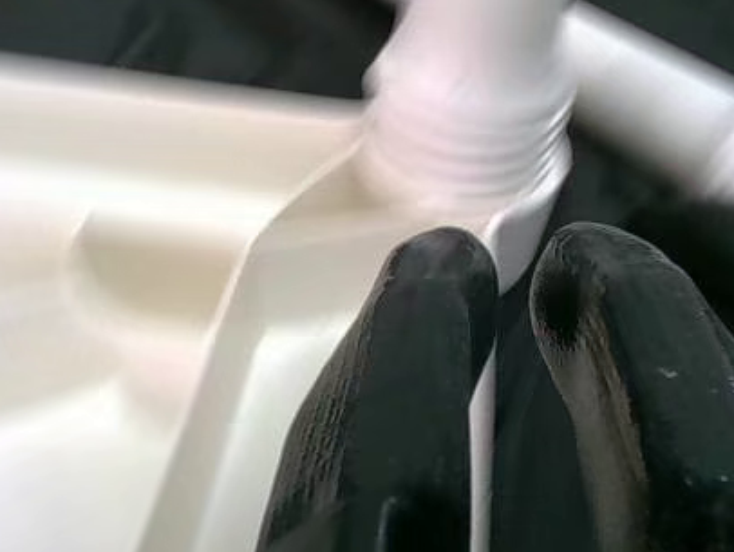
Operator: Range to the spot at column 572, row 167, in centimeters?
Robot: The camera is 23.4 cm from the spot at column 572, row 167.
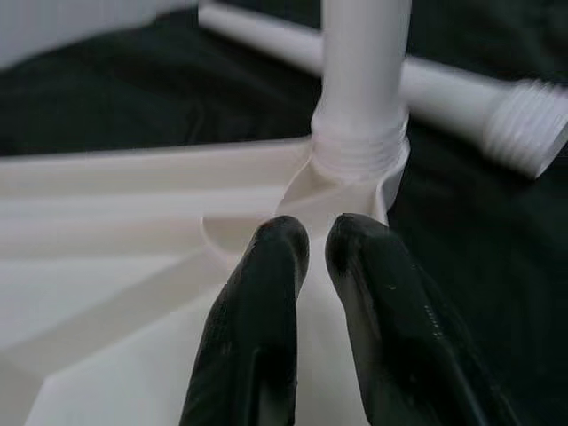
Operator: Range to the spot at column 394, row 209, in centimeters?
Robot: The camera is 20.5 cm from the spot at column 394, row 209.
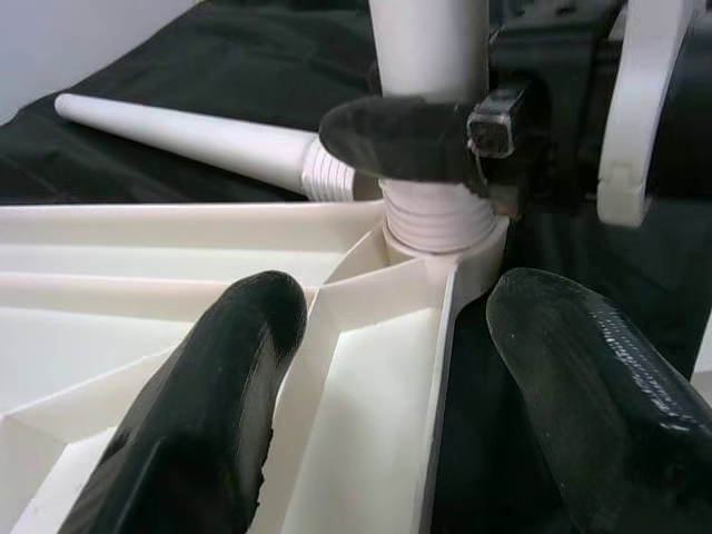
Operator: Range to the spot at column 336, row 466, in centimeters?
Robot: The camera is 15.8 cm from the spot at column 336, row 466.
